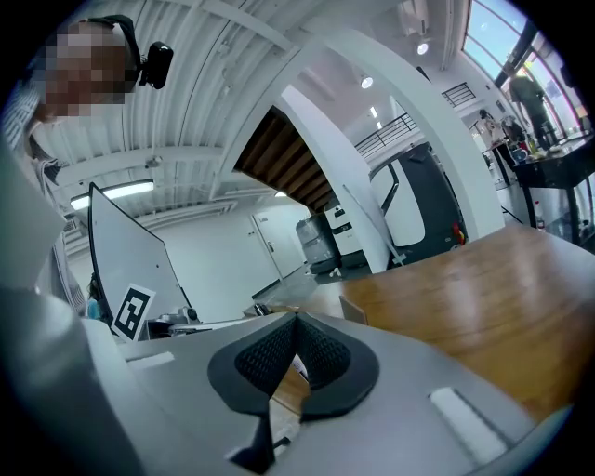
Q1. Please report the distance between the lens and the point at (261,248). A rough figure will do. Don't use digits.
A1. three hundred fifty-seven centimetres

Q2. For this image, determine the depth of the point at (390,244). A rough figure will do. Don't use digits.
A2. one hundred four centimetres

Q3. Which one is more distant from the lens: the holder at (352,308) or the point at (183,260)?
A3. the point at (183,260)

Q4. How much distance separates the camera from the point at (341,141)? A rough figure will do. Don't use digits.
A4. two hundred ten centimetres

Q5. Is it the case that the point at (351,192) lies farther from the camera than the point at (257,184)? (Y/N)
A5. N

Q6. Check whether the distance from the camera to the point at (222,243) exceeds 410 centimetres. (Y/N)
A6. N

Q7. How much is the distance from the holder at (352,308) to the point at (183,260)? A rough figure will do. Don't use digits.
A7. three hundred twenty-six centimetres

